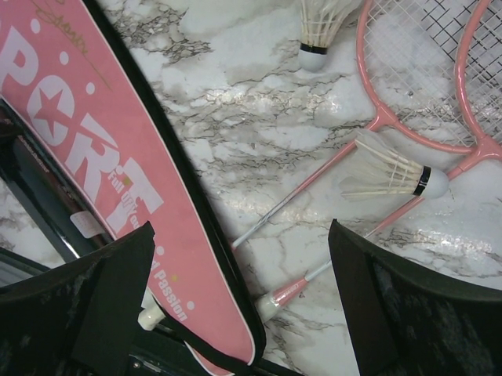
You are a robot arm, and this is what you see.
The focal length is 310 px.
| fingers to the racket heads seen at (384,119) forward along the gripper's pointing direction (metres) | 0.147 |
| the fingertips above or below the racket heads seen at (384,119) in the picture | below |
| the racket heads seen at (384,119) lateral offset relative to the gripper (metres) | 0.127 to the right |
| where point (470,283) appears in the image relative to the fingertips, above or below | below |
